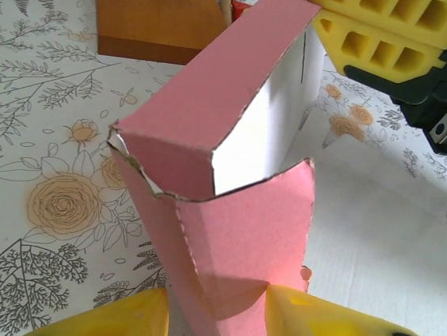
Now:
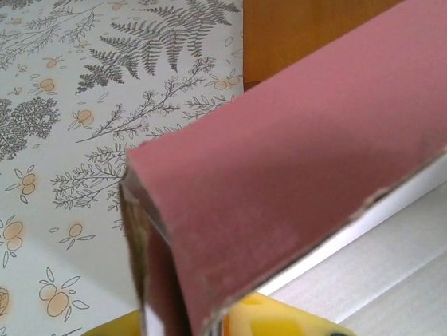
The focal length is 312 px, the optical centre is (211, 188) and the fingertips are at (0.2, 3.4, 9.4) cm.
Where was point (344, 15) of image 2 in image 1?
[178, 8]
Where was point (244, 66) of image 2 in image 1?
[97, 27]
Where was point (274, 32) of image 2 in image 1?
[124, 4]
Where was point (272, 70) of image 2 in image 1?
[123, 31]
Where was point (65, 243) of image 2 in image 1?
out of view
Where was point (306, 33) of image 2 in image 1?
[150, 11]
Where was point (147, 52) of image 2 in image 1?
out of view
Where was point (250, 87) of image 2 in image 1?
[104, 41]
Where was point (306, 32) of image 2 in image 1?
[150, 11]
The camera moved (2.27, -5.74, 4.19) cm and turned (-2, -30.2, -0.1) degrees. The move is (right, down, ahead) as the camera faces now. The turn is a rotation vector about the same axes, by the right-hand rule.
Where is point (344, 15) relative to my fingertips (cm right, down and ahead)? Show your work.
Match in image 1: (178, 8)
Lens distortion: small
Corrected for the turn = (178, 8) rotated by (2, 30.2, 0.1) degrees = (353, -24)
Parallax in y = -24 - 15 = -39 px
Pixels from centre = -24 - 188 = -212 px
Depth = (focal length * move down - pixels from centre * move ahead) / parallax = (312 * (-5.74) - (-212) * 4.19) / (-39) = (-1790.88 - (-888.28)) / (-39) = -902.6 / (-39) = 23.1 cm
Right of the camera: about 10.0 cm
Down from the camera: about -12.9 cm
From the fingertips = (right, down, depth) - fingertips = (10.0, -12.9, 23.1) - (0.2, 3.4, 9.4) = (9.8, -16.3, 13.7) cm
Between the fingers? no
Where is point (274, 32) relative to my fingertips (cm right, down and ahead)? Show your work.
Match in image 1: (124, 4)
Lens distortion: small
Corrected for the turn = (124, 4) rotated by (2, 30.2, 0.1) degrees = (293, -10)
Parallax in y = -10 - 32 = -42 px
Pixels from centre = -10 - 188 = -198 px
Depth = (focal length * move down - pixels from centre * move ahead) / parallax = (312 * (-5.74) - (-198) * 4.19) / (-42) = (-1790.88 - (-829.62)) / (-42) = -961.26 / (-42) = 22.9 cm
Right of the camera = (x - centre x) * depth / focal length = (274 - 211) * 22.9 / 312 = 4.6 cm
Down from the camera = (y - centre y) * depth / focal length = (32 - 188) * 22.9 / 312 = -11.4 cm
From the fingertips = (right, down, depth) - fingertips = (4.6, -11.4, 22.9) - (0.2, 3.4, 9.4) = (4.4, -14.8, 13.5) cm
Between the fingers? no
